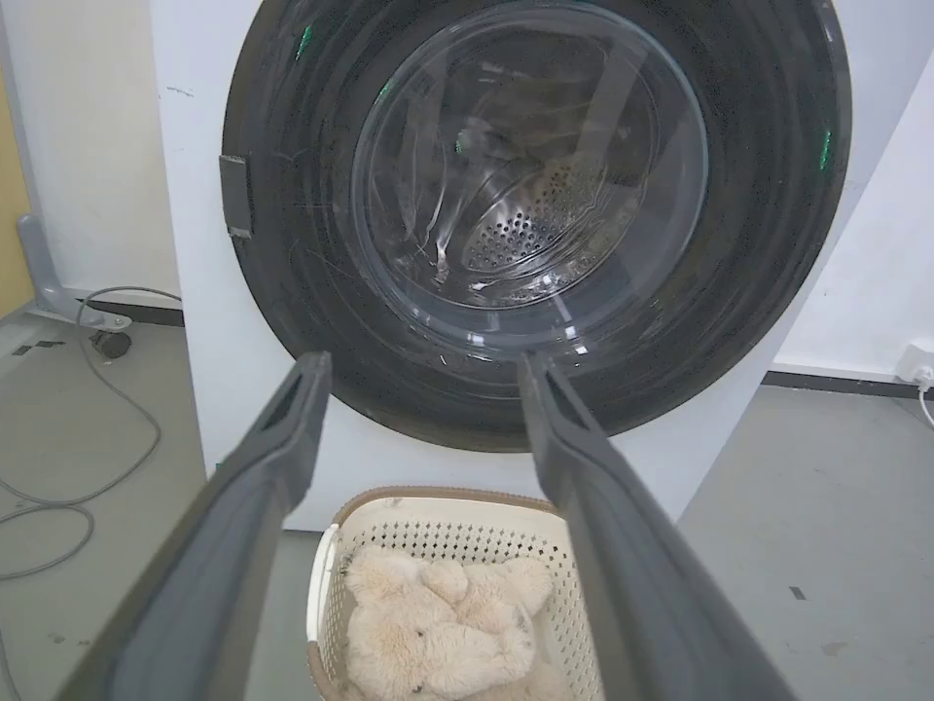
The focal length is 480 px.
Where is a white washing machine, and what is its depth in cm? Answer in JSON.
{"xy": [491, 178], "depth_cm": 45.8}
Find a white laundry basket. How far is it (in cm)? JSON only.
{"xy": [457, 524], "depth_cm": 56.8}
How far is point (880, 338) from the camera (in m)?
1.092
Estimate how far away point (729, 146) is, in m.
0.382
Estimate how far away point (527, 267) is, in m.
0.505
